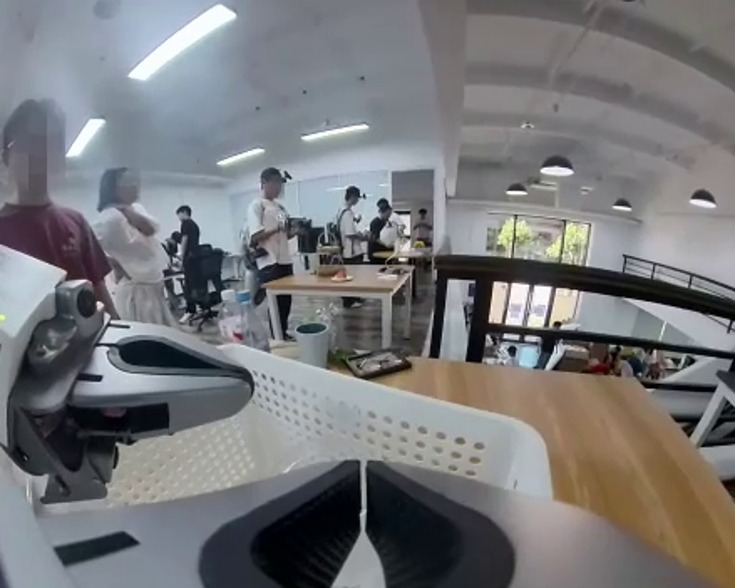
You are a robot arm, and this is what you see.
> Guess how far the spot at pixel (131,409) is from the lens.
Approximately 8.7cm
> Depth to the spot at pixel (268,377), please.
Approximately 26.5cm
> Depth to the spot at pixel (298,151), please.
Approximately 525.0cm
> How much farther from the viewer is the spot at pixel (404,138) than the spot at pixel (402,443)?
Approximately 447.9cm
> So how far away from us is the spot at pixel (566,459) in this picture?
Approximately 31.4cm
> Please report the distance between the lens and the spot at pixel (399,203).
Approximately 517.4cm
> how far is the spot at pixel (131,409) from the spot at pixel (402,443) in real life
Approximately 19.8cm
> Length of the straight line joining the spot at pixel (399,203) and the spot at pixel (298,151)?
Approximately 247.5cm
